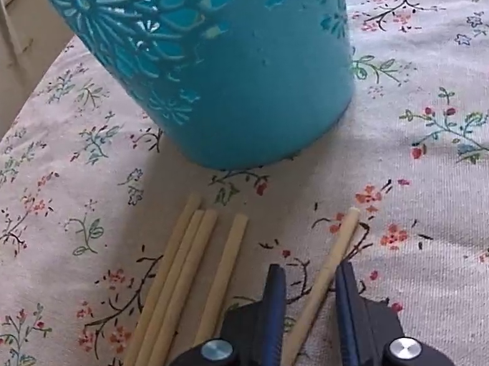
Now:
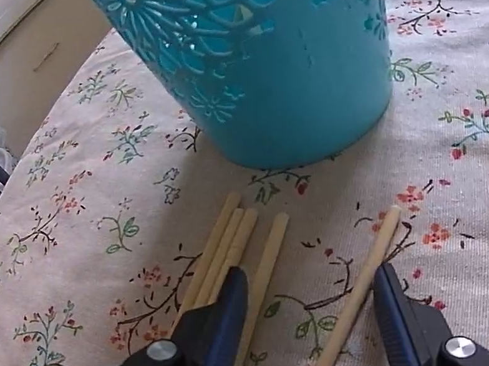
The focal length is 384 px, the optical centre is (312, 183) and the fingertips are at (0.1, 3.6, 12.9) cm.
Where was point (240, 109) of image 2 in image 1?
[197, 111]
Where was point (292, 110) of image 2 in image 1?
[248, 111]
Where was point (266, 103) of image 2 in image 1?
[223, 104]
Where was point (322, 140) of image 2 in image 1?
[280, 140]
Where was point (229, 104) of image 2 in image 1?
[185, 106]
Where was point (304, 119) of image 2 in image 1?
[261, 120]
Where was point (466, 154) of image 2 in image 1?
[426, 153]
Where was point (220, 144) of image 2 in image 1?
[180, 144]
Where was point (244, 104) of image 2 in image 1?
[201, 106]
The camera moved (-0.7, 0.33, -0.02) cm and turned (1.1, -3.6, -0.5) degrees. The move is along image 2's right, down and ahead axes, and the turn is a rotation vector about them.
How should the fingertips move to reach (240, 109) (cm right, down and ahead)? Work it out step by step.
Same point in image 1: (197, 111)
Lens distortion: too large to triangulate
Depth ~ 13.8 cm
Right of the camera = (x - centre x) * depth / focal length = (240 - 312) * 13.8 / 384 = -2.6 cm
Down from the camera = (y - centre y) * depth / focal length = (109 - 183) * 13.8 / 384 = -2.7 cm
Offset = (right, down, depth) - fingertips = (-2.6, -2.7, 13.8) - (0.1, 3.6, 12.9) = (-2.7, -6.3, 0.9) cm
Is that point where the fingertips would close? no
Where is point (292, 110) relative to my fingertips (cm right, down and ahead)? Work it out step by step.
Same point in image 1: (248, 111)
Lens distortion: small
With the camera's turn undone = (248, 111) rotated by (-1.1, 3.6, 0.5) degrees = (273, 119)
Shift in x = 273 - 292 = -19 px
Pixels from centre = 273 - 312 = -39 px
Depth = (focal length * move right - pixels from centre * move ahead) / shift = (384 * (-0.7) - (-39) * (-0.02)) / (-19) = (-268.8 - 0.78) / (-19) = -269.58 / (-19) = 14.2 cm
Right of the camera = (x - centre x) * depth / focal length = (292 - 312) * 14.2 / 384 = -0.7 cm
Down from the camera = (y - centre y) * depth / focal length = (110 - 183) * 14.2 / 384 = -2.7 cm
Offset = (right, down, depth) - fingertips = (-0.7, -2.7, 14.2) - (0.1, 3.6, 12.9) = (-0.8, -6.3, 1.3) cm
Is that point where the fingertips would close? no
